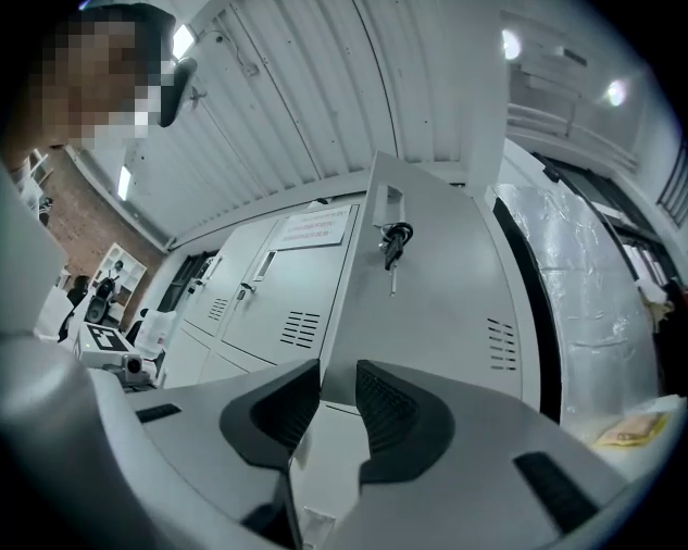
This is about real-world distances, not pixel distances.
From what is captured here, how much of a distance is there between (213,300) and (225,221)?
2.239 m

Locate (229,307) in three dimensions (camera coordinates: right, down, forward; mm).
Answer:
(-296, 82, 369)

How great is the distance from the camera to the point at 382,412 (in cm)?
7.1

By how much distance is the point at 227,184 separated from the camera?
63.13 inches

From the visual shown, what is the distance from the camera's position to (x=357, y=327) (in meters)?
0.122

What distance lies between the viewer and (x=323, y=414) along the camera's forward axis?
18.4cm

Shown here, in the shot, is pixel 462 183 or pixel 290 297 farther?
pixel 462 183

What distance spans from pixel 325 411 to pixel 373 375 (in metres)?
0.172

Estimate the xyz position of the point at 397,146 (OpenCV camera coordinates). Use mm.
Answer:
(423, -1015, 1079)

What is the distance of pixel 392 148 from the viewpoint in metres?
1.104

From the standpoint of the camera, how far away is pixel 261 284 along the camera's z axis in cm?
37.7

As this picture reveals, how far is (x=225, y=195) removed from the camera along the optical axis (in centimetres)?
175.4

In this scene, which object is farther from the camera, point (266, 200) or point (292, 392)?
point (266, 200)

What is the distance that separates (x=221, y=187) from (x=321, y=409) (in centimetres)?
247.8

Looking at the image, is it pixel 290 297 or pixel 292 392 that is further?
pixel 290 297

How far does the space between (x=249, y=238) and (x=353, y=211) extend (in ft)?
1.279

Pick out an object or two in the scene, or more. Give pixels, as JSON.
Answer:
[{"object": "door panel", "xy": [430, 289]}, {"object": "key", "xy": [395, 241]}]

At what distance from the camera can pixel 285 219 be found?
1.717 feet
